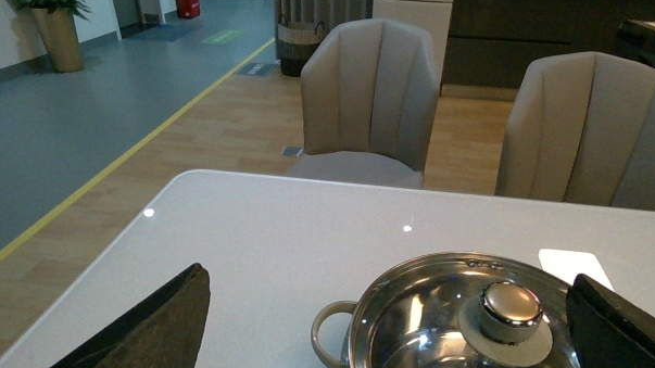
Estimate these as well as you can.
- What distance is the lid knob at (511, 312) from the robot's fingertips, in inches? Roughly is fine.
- 10 inches.
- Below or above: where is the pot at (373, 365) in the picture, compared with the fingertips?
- Below.
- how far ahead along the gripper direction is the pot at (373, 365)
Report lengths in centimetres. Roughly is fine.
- 16 centimetres.
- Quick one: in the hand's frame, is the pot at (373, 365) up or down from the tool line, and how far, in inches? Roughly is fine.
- 9 inches down.
